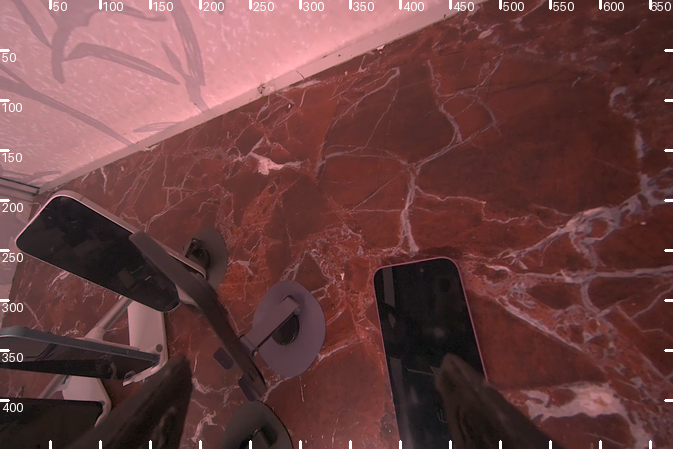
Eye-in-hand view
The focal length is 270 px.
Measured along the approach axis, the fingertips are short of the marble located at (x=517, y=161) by 157 millimetres.
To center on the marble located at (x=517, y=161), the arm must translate right.
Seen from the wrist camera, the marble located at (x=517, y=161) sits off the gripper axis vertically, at 27 millimetres up.
